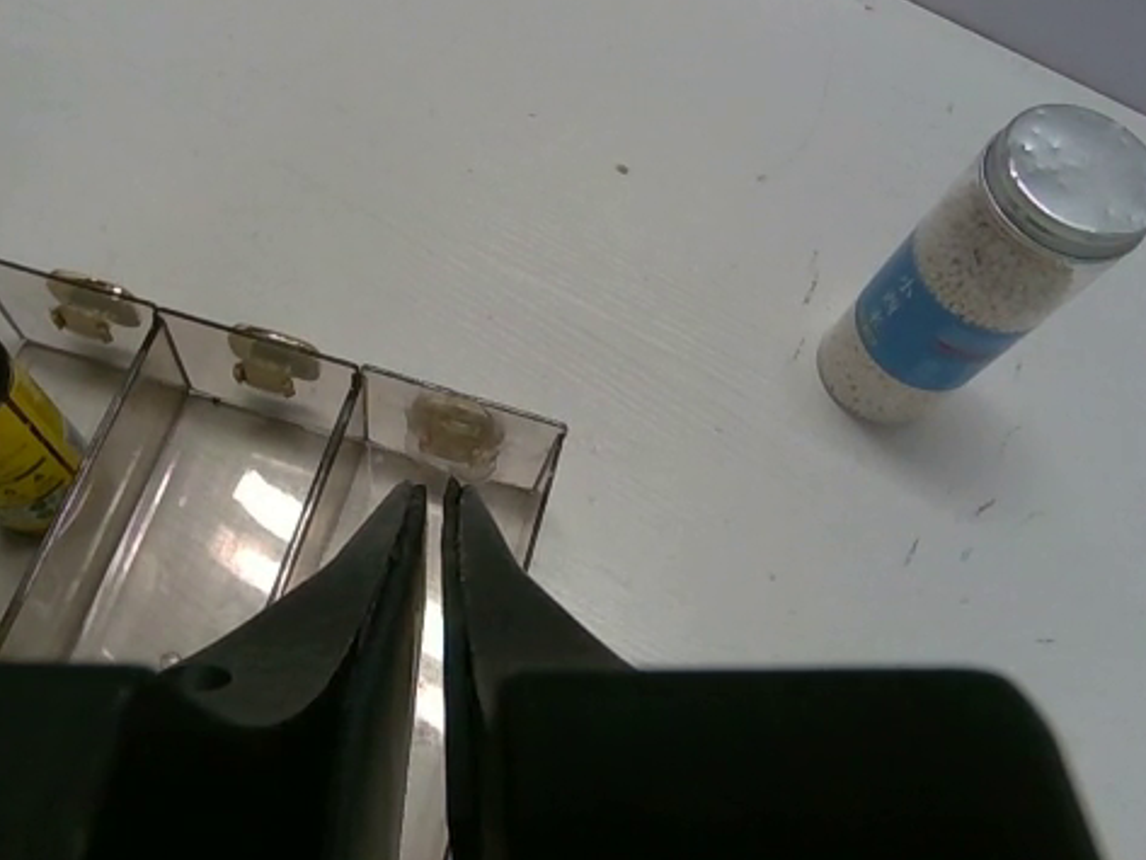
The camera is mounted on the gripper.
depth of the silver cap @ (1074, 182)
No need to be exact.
31 cm
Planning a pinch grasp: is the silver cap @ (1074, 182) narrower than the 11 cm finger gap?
yes
